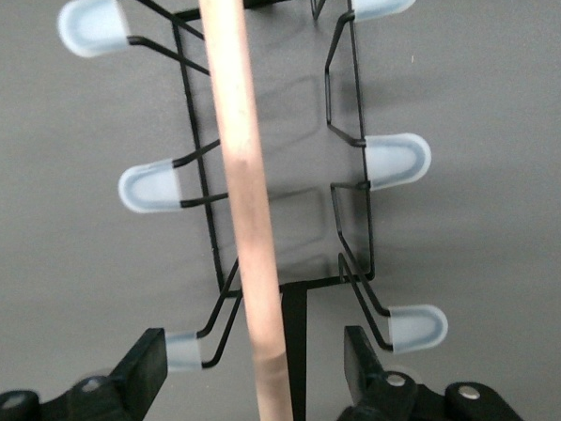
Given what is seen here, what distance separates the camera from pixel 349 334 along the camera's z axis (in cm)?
14.3

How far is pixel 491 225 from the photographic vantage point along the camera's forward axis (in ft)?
0.973

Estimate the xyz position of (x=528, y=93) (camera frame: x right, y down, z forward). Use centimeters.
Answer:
(18.7, -8.8, 27.4)

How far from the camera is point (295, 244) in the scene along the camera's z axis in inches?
12.19

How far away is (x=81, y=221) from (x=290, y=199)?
0.604ft

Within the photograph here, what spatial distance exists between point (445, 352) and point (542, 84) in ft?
0.765

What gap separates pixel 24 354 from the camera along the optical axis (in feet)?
1.143

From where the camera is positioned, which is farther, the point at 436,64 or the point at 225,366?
the point at 225,366

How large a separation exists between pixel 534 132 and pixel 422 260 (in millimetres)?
130

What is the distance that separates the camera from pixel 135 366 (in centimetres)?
12.1

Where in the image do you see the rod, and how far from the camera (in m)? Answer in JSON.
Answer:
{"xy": [249, 205], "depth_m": 0.124}

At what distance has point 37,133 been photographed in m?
0.301

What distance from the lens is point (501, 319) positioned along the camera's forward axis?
0.314m

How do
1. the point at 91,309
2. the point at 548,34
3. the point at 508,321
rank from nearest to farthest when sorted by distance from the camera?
the point at 548,34, the point at 508,321, the point at 91,309

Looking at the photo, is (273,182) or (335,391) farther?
(335,391)

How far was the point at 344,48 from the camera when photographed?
275 millimetres

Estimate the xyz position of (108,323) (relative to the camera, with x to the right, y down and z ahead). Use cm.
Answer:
(-16.1, 10.6, 33.6)

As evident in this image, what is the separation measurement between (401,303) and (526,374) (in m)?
0.135
